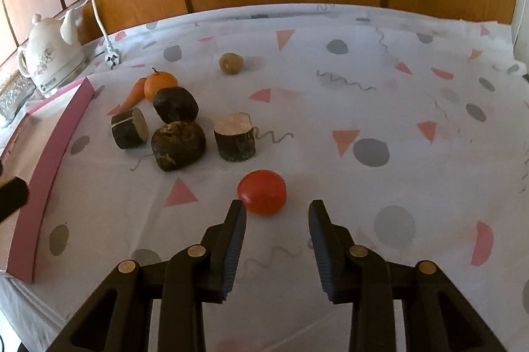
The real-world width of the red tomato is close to 3.0 cm.
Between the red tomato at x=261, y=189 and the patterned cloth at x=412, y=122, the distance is 15.6 cm.
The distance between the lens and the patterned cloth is 19.6 cm.
